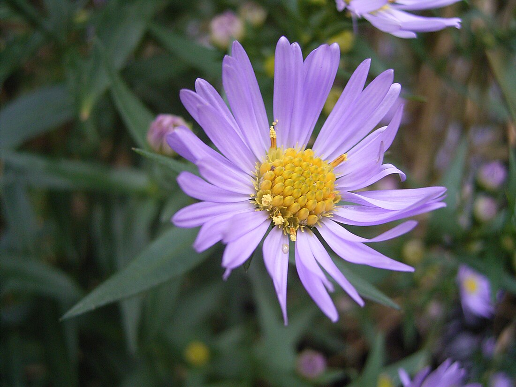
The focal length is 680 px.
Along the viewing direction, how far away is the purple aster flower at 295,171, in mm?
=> 91 mm
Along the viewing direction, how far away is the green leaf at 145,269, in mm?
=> 90 mm
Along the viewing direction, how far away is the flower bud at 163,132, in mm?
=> 94 mm
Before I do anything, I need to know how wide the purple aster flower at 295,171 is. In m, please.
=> 0.032 m
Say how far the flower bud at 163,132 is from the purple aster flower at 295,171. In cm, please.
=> 1.9 cm
